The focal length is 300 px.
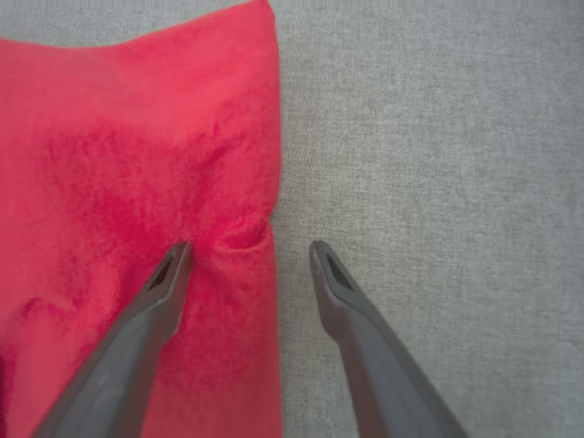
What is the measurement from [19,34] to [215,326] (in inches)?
7.26

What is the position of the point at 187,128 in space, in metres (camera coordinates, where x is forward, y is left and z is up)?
(0.106, 0.038, 0.033)

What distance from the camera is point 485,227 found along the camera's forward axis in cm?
11.3

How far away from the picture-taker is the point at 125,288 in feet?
0.33

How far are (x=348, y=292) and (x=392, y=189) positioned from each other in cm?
5.0

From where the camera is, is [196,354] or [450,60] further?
[450,60]

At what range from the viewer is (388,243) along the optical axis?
11.2 centimetres

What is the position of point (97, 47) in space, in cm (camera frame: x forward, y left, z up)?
(12.2, 8.7, 7.7)

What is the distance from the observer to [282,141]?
120 millimetres

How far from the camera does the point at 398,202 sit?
0.377 ft

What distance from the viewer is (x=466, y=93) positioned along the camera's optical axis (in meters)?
0.12

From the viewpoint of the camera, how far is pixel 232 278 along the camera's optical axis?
0.10 metres

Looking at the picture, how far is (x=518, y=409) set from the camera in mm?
103

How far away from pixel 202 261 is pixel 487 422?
0.11 metres

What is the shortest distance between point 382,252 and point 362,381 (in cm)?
5.2

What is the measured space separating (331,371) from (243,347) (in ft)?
0.10

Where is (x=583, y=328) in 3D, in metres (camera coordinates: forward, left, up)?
(0.107, -0.099, -0.037)

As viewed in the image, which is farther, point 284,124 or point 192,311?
point 284,124

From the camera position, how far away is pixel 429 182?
11.7 centimetres

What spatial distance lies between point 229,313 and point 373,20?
0.14 metres

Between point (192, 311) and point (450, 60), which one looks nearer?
point (192, 311)
